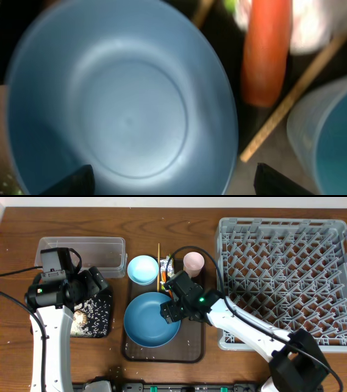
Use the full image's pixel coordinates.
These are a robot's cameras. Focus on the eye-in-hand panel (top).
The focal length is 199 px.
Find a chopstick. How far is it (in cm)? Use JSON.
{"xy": [294, 97], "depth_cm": 14.6}
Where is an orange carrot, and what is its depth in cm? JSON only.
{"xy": [264, 54], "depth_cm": 13.2}
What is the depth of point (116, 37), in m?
0.181
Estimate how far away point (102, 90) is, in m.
0.199
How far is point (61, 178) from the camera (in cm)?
19.1
